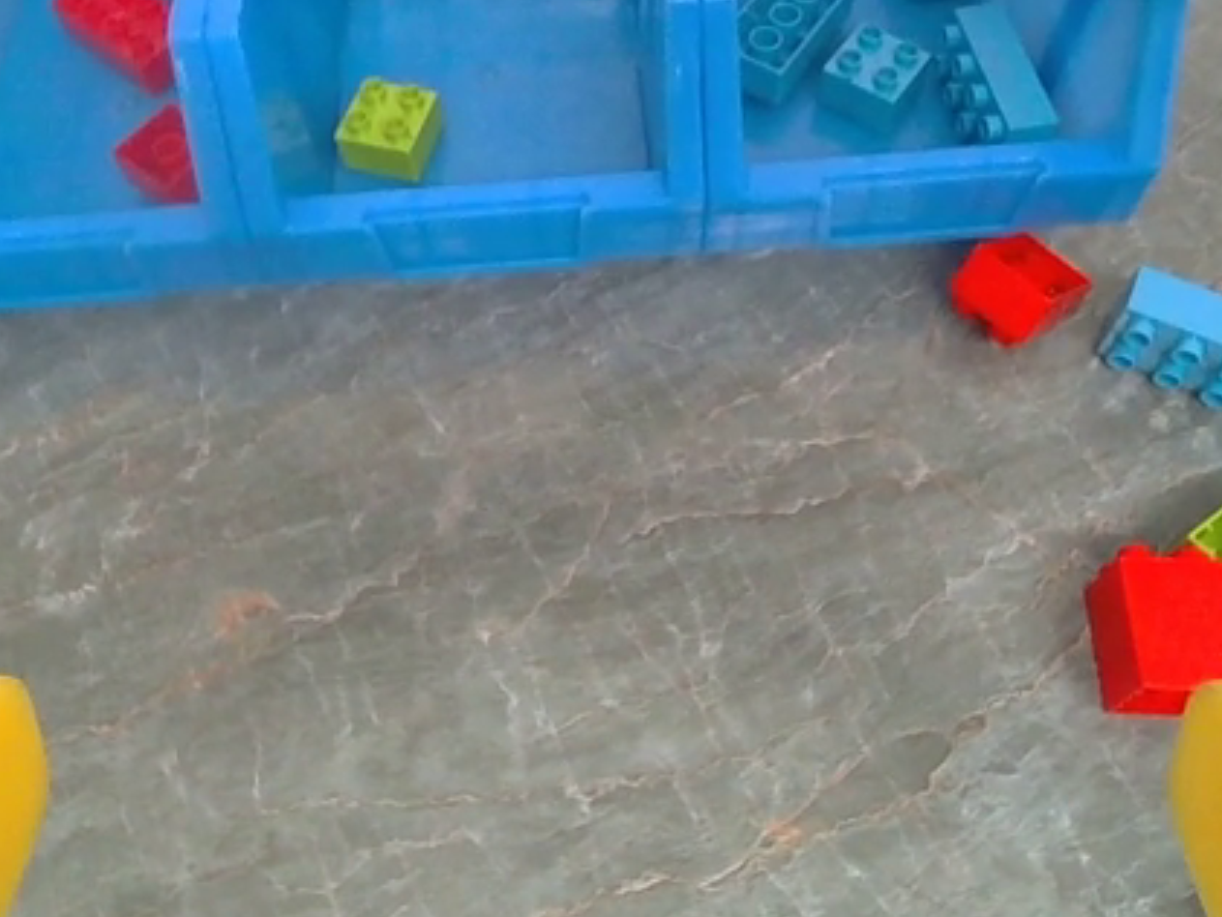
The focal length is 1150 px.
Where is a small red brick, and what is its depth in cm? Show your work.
Pixel: (1017, 285)
Opposite edges: (968, 250), (1056, 321)
Size in the image = sqrt((1056 - 968)^2 + (321 - 250)^2) = 113 px
Actual size ≈ 3.8 cm
Depth = focal length * actual size / size in the image = 1150 * 3.8 / 113 = 38.7 cm
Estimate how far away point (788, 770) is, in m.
0.335
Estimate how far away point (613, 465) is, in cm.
38.9
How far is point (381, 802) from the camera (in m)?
0.335
